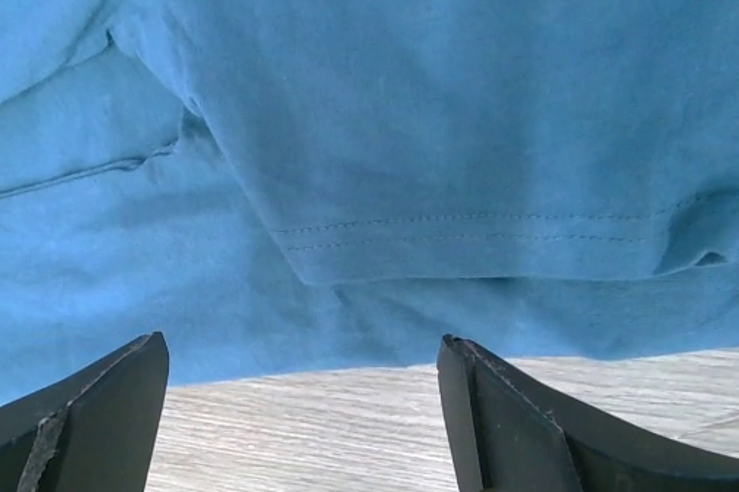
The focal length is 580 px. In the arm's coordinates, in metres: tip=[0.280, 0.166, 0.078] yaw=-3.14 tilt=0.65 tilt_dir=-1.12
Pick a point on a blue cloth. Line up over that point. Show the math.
Blue cloth: pixel (326, 149)
Spot straight below the gripper: (357, 287)
Gap right in the image ≈ -0.008 m
Gap up in the image ≈ 0.048 m
Image right, in the arm's axes = (cos(yaw), sin(yaw)) = (cos(-3.14), sin(-3.14)) = (-1.000, -0.002)
Image up, in the arm's axes = (-sin(yaw), cos(yaw)) = (0.002, -1.000)
Move = gap right × image right + gap up × image up = -0.008 × (-1.000, -0.002) + 0.048 × (0.002, -1.000) = (0.008, -0.048) m
Goal = tip + move = (0.280, 0.166) + (0.008, -0.048) = (0.288, 0.118) m
Length of the move = √(0.008² + (-0.048)²) = 0.049 m
Lined up before moving (within 0.02 m)? 0.049 ≥ 0.02, so no
